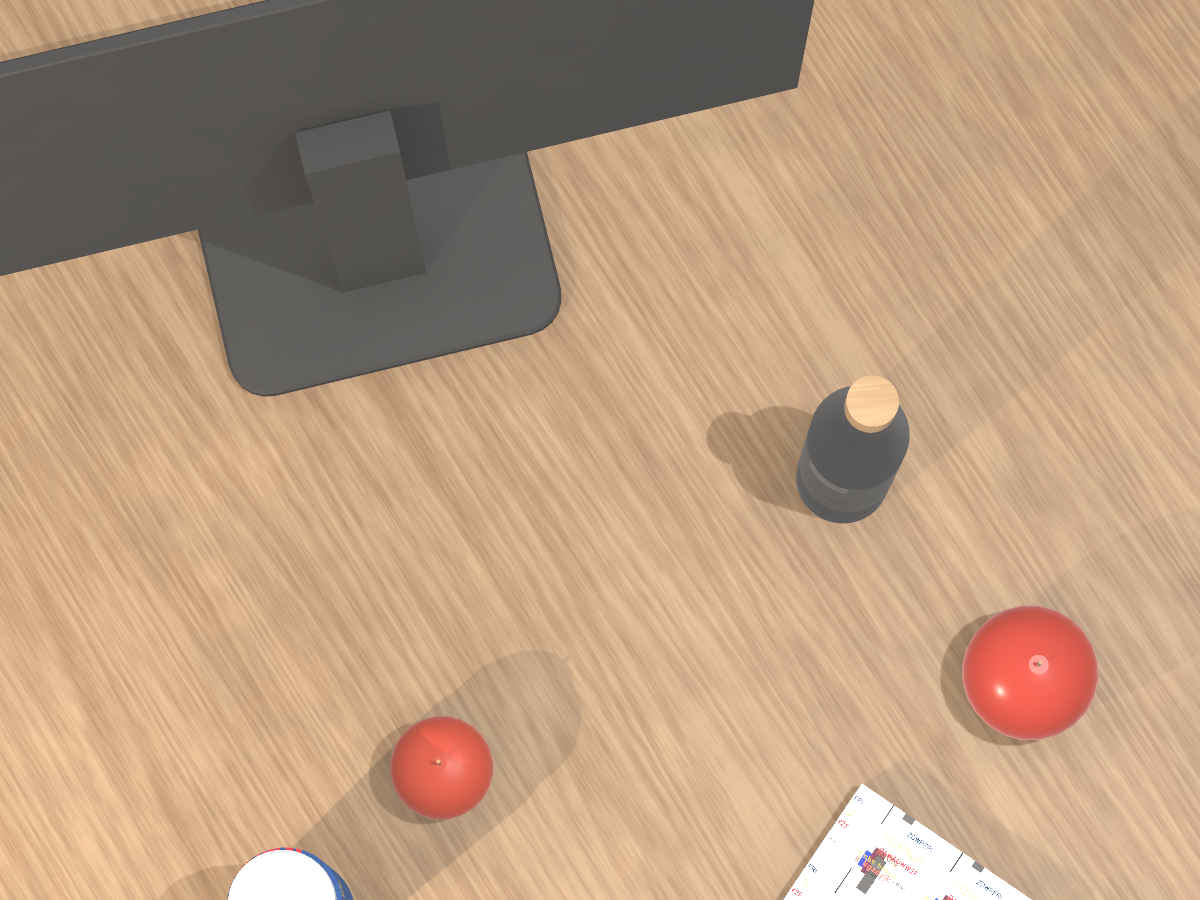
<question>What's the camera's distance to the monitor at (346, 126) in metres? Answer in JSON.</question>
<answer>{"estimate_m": 1.79}</answer>
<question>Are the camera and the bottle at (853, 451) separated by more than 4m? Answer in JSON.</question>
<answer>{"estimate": false}</answer>
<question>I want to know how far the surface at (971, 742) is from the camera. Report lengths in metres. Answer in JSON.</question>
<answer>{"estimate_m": 2.00}</answer>
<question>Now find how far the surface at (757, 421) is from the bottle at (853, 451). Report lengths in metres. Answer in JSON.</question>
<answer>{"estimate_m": 0.18}</answer>
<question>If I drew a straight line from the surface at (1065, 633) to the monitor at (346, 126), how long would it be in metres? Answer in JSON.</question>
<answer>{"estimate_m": 0.54}</answer>
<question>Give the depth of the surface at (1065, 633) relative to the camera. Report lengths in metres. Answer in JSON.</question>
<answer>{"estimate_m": 1.94}</answer>
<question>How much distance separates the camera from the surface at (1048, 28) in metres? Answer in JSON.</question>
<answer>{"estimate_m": 2.09}</answer>
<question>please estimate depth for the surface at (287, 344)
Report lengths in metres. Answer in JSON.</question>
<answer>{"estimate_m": 2.04}</answer>
